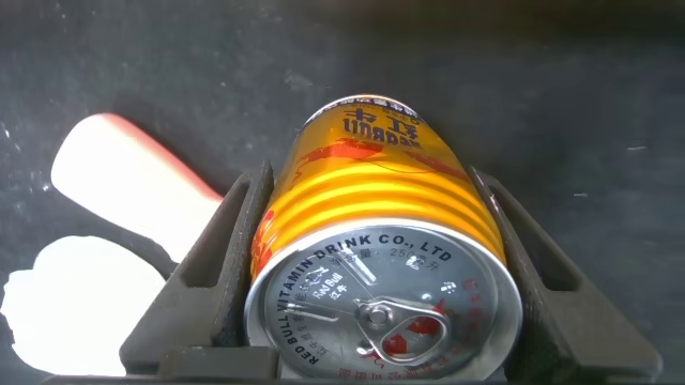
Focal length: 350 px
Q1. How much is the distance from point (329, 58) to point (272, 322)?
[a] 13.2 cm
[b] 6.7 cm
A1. [a]

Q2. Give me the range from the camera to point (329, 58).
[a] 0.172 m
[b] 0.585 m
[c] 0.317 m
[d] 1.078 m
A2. [a]

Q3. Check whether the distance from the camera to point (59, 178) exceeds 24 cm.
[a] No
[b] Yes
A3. [a]

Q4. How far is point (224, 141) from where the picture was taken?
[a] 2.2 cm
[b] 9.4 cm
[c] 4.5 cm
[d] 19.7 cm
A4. [d]

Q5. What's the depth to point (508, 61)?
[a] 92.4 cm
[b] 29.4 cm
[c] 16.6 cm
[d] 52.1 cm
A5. [c]

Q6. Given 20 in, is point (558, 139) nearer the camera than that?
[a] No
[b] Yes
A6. [b]

